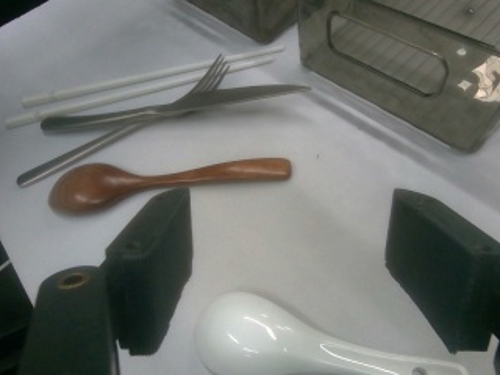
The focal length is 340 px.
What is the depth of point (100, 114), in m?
0.280
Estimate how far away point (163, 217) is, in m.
0.084
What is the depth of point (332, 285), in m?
0.192
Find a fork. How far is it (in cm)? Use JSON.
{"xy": [50, 167], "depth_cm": 27.0}
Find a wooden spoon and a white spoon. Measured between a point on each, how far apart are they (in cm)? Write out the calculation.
Wooden spoon: pixel (94, 185), depth ≈ 23.8 cm
White spoon: pixel (253, 339), depth ≈ 17.5 cm
Difference in the image plane ≈ 13.9 cm
Depth difference = 23.8 - 17.5 = 6.3 cm
Straight-line distance = √(difference in the image plane² + depth difference²) = √(13.9² + 6.3²) = 15.3 cm
